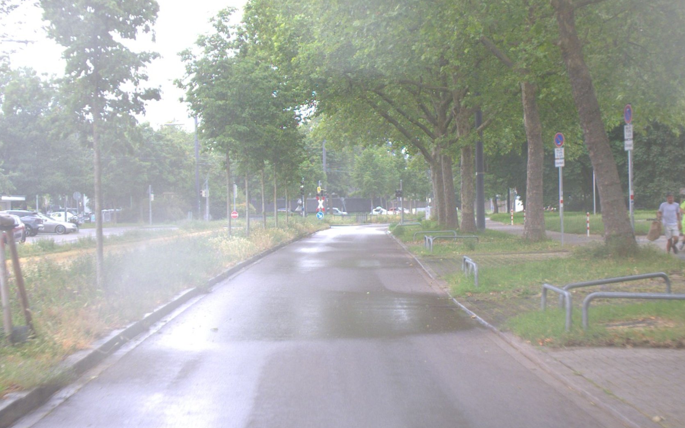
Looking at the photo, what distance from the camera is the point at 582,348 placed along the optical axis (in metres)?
14.5

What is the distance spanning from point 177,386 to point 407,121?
6047 centimetres

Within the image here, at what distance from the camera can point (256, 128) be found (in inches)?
1569

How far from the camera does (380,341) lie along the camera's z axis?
15677 mm

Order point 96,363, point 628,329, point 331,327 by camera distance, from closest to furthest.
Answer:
point 96,363
point 628,329
point 331,327

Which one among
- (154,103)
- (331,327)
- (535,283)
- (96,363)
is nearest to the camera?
(96,363)

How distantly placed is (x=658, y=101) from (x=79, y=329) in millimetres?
21556

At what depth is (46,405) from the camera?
1036 cm

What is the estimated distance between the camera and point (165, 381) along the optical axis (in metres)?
12.1

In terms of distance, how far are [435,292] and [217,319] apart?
727 centimetres

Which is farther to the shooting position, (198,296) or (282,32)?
(282,32)

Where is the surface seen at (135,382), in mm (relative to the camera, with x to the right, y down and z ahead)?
(-1763, 1430, 11940)

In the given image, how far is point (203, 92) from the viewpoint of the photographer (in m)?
40.5

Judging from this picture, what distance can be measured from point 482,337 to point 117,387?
596 cm

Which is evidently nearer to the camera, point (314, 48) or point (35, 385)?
point (35, 385)

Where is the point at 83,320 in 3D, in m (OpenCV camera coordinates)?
(-2.92, 1.19, 15.77)

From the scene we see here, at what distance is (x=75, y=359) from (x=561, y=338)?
537cm

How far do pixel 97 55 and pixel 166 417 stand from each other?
10.7 metres

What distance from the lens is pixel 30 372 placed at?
34.7ft

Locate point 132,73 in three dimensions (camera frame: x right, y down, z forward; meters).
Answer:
(-2.91, -1.94, 19.40)

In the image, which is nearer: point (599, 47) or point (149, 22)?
point (149, 22)

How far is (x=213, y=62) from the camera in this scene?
40.3m

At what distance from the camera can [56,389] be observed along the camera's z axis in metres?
10.7
